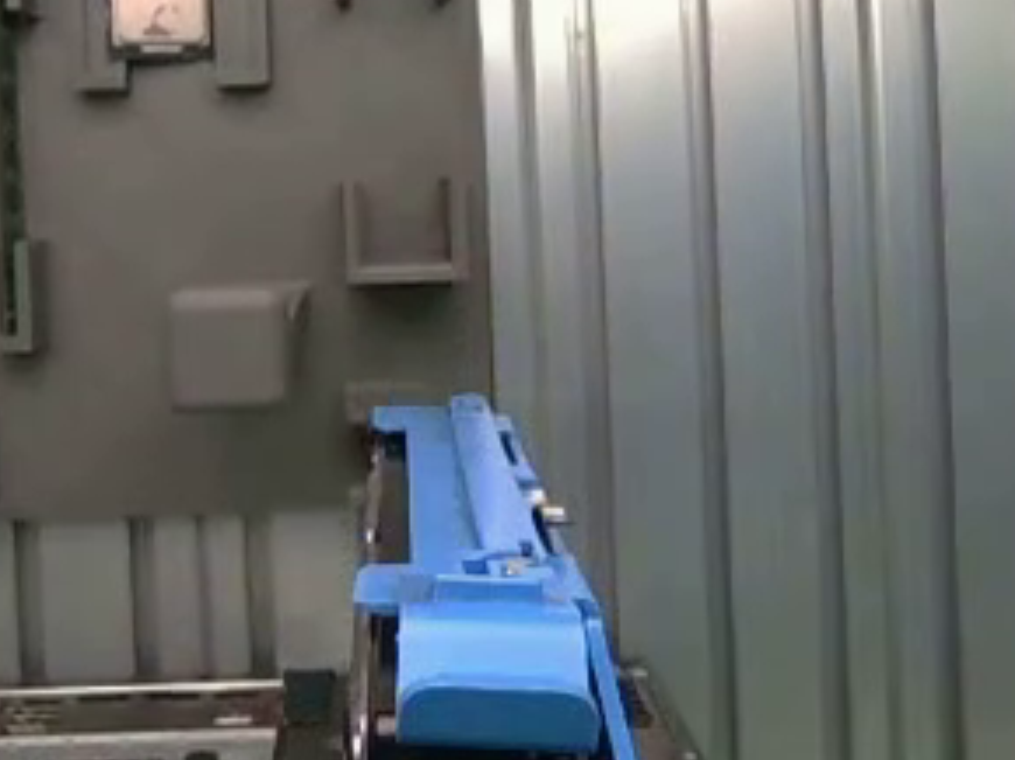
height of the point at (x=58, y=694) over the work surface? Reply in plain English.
Its height is 17 mm.
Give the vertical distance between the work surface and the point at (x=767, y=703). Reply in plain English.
Its height is 0 mm.
